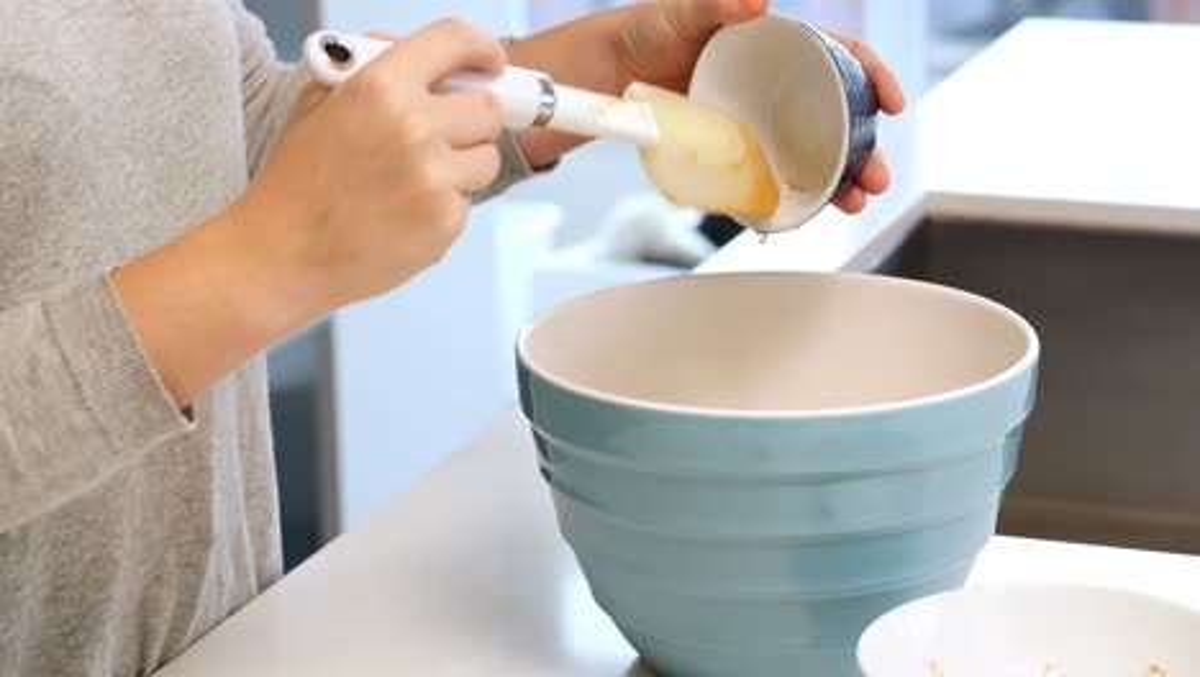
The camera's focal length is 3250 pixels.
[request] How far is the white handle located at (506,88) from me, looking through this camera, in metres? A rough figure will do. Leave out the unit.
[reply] 1.55
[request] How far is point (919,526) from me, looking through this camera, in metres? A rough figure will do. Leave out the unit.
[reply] 1.56
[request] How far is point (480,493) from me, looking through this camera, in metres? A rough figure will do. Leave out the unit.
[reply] 1.89
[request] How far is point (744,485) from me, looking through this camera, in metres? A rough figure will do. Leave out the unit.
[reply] 1.53
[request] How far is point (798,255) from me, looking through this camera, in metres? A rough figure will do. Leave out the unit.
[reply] 2.16
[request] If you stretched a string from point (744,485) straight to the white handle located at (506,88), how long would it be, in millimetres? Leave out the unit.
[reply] 221
